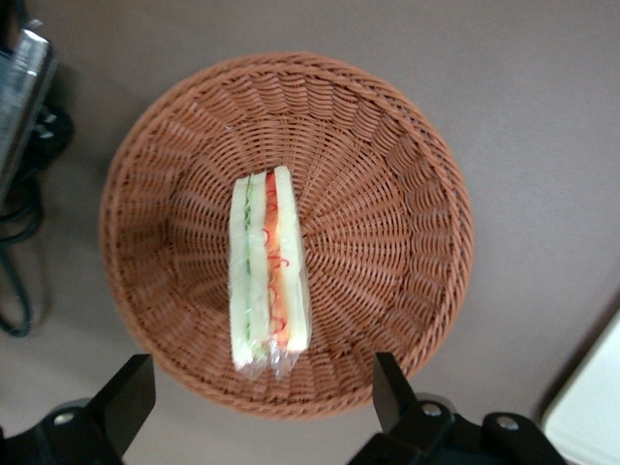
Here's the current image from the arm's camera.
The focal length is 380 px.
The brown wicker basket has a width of 28.7 centimetres.
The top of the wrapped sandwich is 12.9 centimetres above the table.
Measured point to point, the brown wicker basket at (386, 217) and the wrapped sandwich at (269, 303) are 13.5 centimetres apart.
